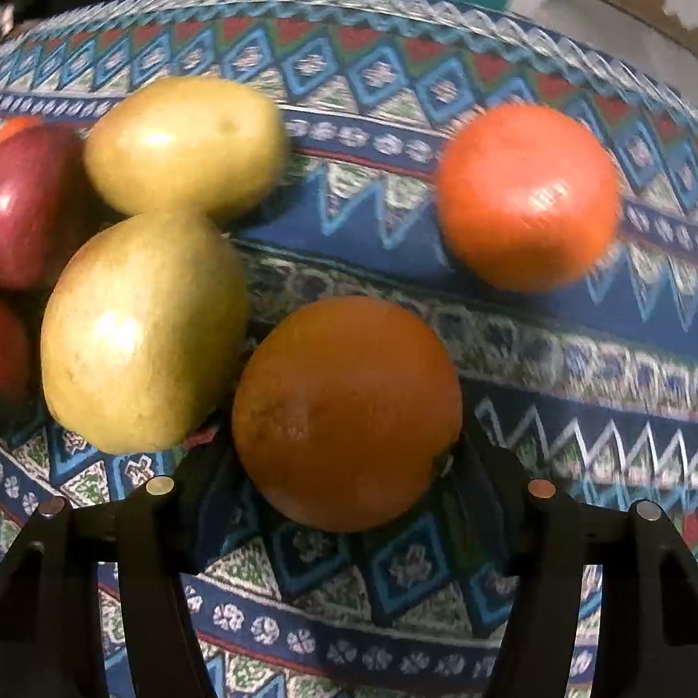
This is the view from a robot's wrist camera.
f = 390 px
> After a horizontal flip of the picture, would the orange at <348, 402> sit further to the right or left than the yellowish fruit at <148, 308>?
left
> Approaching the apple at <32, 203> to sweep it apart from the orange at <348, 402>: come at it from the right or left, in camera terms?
right
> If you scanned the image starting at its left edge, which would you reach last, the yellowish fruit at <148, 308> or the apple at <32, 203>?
the yellowish fruit
